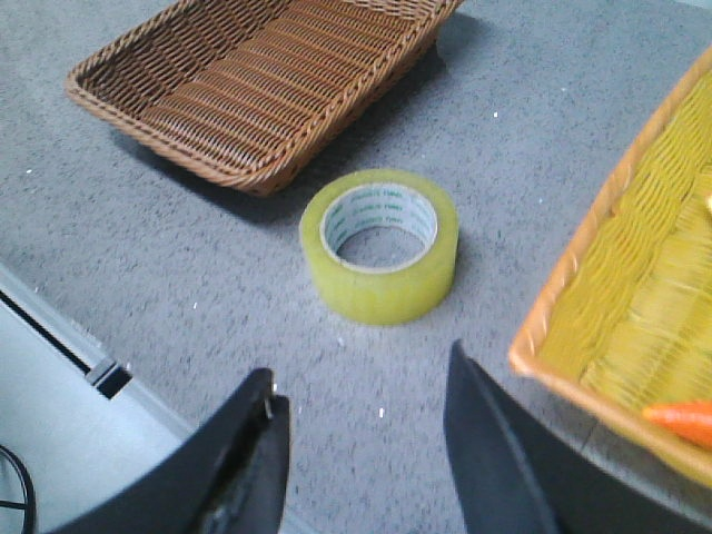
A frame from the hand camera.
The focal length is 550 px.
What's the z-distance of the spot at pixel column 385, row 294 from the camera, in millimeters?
352 millimeters.

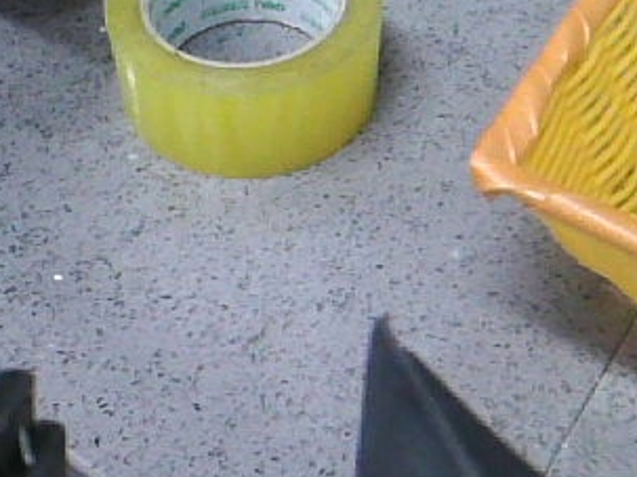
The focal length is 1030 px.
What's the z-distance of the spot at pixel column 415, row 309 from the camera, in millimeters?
374 millimeters.

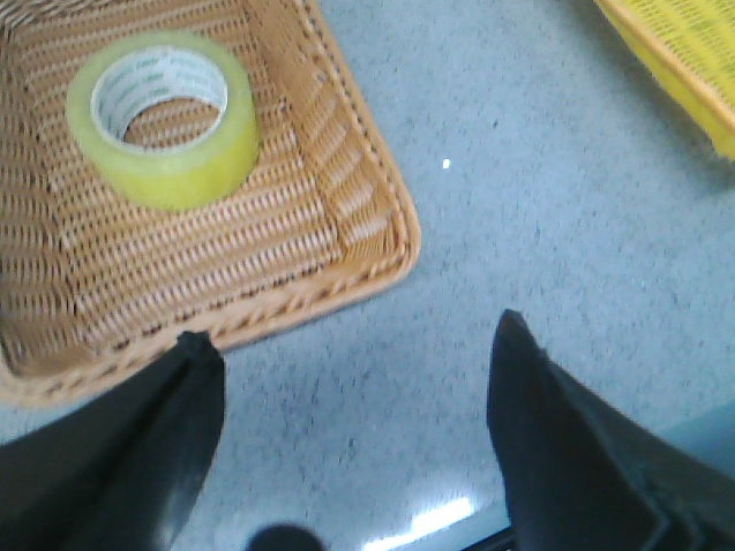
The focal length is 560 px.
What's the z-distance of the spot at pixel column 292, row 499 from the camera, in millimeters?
332 millimeters.

